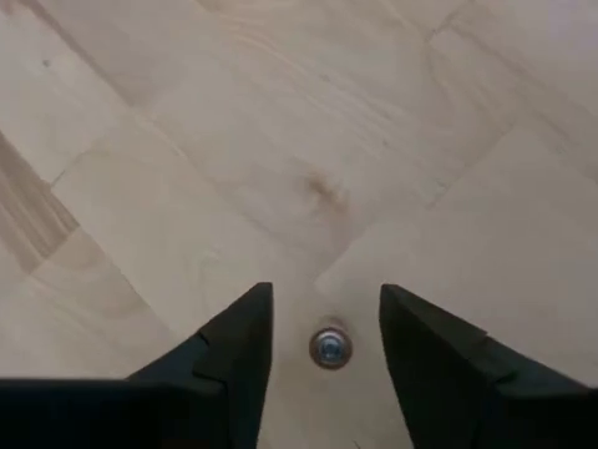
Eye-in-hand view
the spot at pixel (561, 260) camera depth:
132 mm
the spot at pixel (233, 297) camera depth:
139 mm
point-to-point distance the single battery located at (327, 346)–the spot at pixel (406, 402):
47 mm
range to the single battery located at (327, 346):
133 mm
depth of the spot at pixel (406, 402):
88 mm
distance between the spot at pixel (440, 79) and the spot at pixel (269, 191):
73 mm
